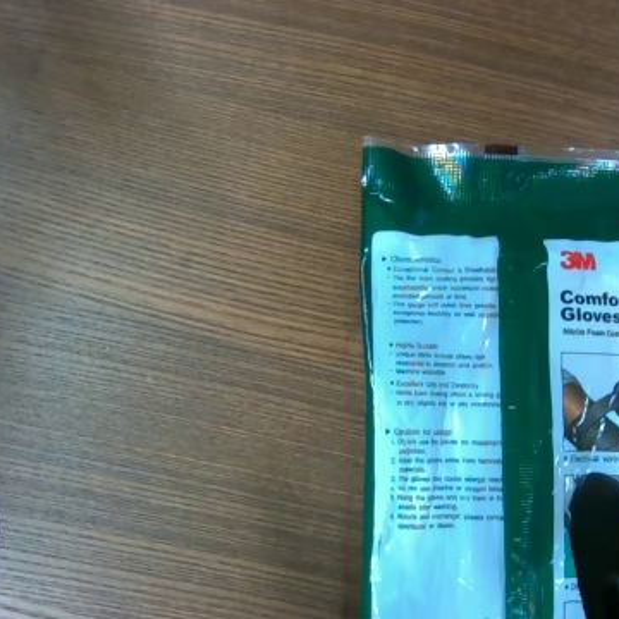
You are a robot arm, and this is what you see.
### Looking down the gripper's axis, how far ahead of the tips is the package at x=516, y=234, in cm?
15.5 cm or so.

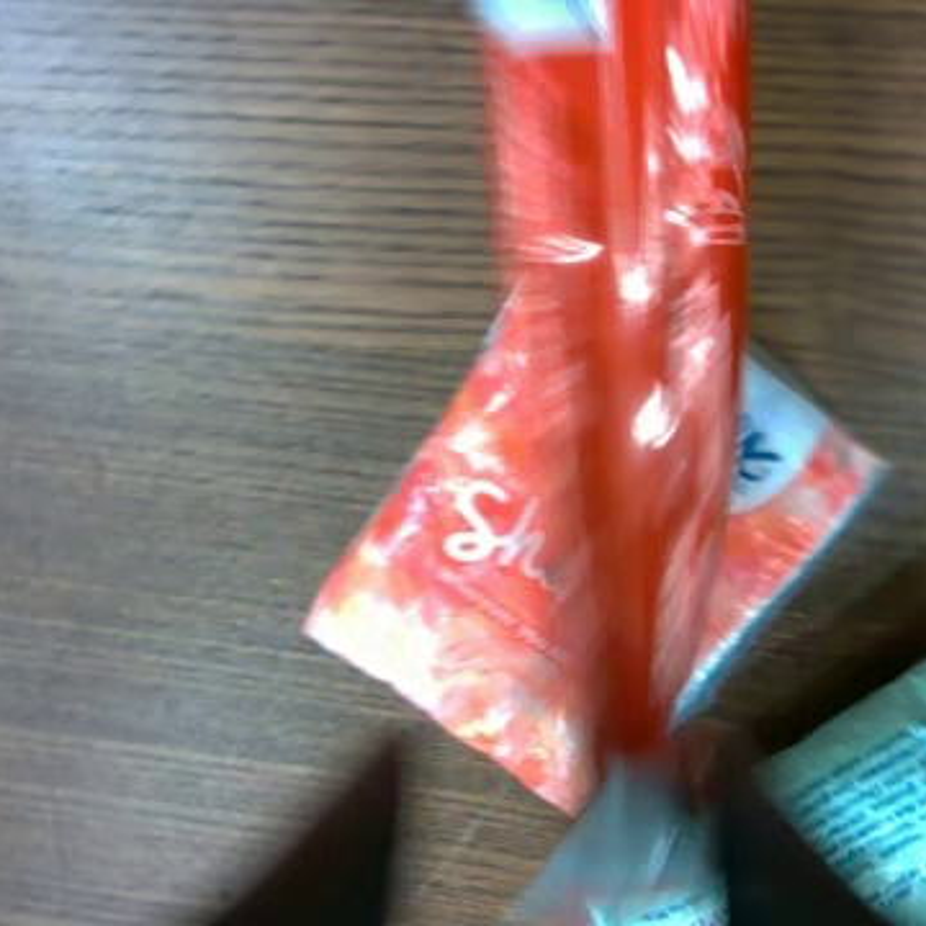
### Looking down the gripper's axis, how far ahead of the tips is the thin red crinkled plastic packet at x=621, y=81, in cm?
2.1 cm or so.

